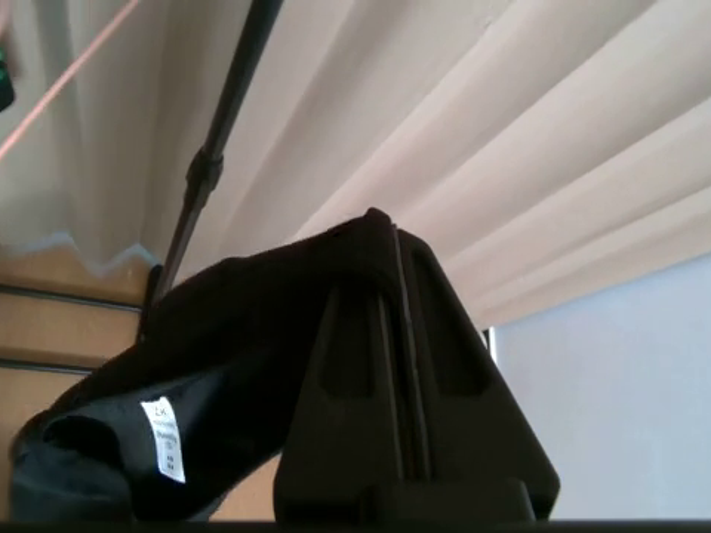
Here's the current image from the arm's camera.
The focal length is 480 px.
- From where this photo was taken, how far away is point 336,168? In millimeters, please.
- approx. 800 mm
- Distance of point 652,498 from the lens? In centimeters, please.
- approx. 100.3 cm
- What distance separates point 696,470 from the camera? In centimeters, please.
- approx. 94.3 cm
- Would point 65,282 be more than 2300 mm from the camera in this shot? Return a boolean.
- false
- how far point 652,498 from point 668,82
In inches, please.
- approx. 33.2 in
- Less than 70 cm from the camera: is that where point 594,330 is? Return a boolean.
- false
